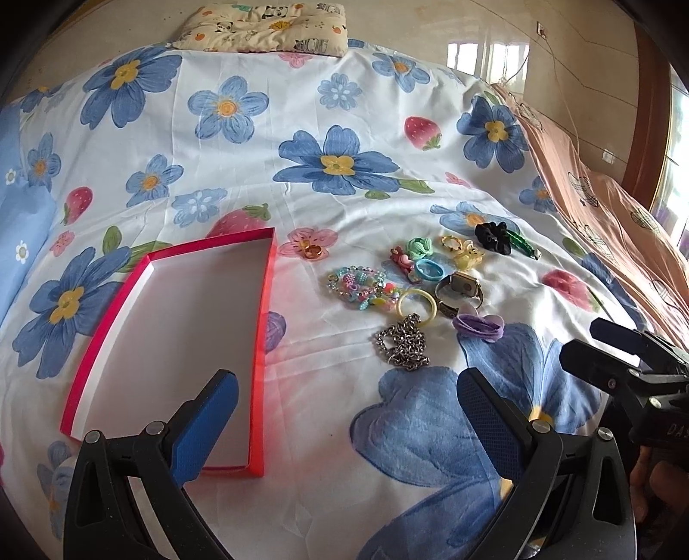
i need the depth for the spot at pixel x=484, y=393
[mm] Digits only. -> 86
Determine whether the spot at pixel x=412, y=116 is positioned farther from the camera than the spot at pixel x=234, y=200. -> yep
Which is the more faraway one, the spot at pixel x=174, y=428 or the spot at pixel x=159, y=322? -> spot at pixel x=159, y=322
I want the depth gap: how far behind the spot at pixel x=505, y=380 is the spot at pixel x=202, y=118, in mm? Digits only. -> 222
